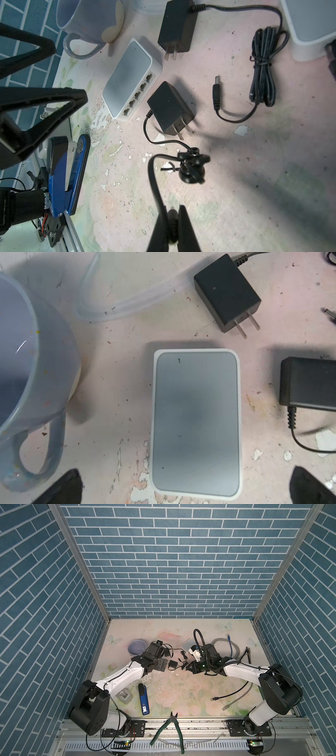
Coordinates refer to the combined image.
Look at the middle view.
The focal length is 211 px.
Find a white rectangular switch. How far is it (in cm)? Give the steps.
Location: (196, 410)
Opposite edges: (151, 425), (241, 424)
Span in the image = √((241 − 151)² + (425 − 424)²) = 90 px
Physical span ≈ 7.0 cm
Depth = focal length × physical span ÷ span in the image = 211 × 7.0 ÷ 90 = 16.4 cm
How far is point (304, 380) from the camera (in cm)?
15.4
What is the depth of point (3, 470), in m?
0.128
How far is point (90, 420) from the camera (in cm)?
20.1
